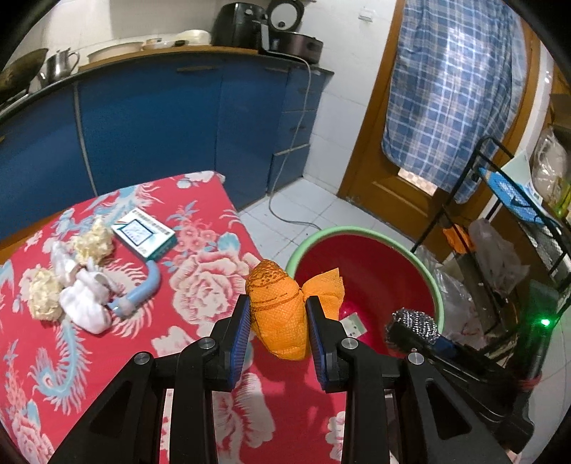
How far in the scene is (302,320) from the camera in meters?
0.115

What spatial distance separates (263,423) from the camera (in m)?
0.139

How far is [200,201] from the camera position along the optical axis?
31.6 centimetres

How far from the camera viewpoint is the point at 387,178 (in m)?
1.182

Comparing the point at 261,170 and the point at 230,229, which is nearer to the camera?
the point at 230,229

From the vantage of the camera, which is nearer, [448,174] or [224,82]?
[224,82]

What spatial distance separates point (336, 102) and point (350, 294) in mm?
1152

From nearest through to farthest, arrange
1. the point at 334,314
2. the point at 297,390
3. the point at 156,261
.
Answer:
1. the point at 334,314
2. the point at 297,390
3. the point at 156,261

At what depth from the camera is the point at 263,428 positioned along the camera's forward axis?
136 mm

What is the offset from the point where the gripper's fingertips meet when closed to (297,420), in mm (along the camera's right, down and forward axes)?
(14, 116, 13)

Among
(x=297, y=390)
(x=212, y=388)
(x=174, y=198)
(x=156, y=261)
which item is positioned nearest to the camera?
(x=212, y=388)

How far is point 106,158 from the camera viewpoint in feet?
1.380

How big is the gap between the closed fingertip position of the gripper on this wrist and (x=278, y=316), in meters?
0.019

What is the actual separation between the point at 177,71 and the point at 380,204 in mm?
1294

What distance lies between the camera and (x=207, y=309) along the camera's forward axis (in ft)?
0.671

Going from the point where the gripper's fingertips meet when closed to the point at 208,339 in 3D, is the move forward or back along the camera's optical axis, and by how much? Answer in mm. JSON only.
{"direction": "back", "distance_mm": 51}

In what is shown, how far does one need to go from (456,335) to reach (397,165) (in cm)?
95.7

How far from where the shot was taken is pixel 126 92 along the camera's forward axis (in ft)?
1.159

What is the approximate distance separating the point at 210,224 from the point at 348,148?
1213 mm

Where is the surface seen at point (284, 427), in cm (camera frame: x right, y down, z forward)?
(0.3, 15.3, 13.9)

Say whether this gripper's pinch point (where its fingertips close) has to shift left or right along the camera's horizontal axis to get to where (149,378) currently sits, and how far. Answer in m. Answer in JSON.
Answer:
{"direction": "left", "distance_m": 0.045}

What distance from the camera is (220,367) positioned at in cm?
6.9

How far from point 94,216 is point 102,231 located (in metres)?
0.115

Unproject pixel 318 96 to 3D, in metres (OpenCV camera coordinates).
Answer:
(0.224, -0.881, 1.085)

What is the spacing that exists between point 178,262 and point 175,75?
564mm

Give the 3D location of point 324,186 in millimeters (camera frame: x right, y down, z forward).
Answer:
(303, -402, 1476)

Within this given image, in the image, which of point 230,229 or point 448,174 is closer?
point 230,229
